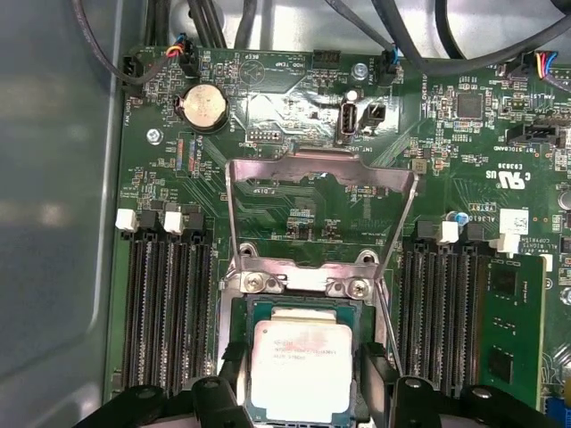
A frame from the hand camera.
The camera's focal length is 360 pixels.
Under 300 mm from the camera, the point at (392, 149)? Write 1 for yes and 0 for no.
1
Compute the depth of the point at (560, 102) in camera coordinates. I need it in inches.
That's 6.4 in.
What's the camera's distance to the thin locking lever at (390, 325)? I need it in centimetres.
About 15.9 cm.
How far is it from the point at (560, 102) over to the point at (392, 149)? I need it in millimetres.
Approximately 82 mm.
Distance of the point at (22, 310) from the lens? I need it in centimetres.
Around 11.4 cm.
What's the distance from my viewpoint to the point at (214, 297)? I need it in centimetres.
Its depth is about 16.1 cm.
